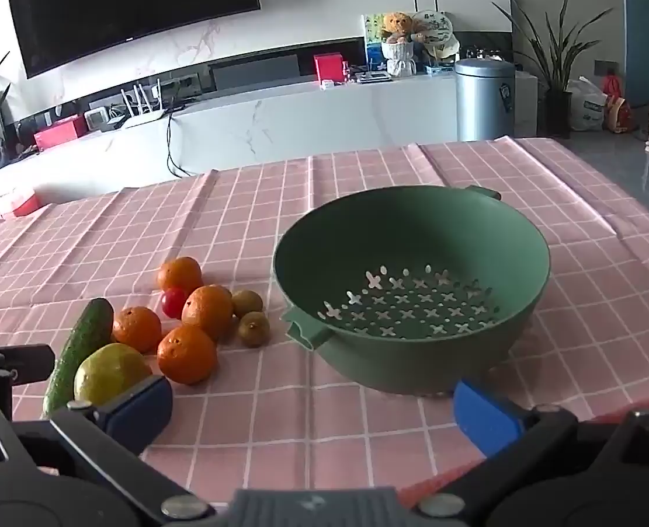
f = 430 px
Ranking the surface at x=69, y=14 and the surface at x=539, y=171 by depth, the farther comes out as the surface at x=69, y=14.
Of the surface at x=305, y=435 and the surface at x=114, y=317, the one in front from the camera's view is the surface at x=305, y=435.
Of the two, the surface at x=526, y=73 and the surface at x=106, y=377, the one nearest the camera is the surface at x=106, y=377.
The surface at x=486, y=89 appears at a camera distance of 149.9 centimeters.
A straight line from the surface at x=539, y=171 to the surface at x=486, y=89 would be 111.1 centimeters long.
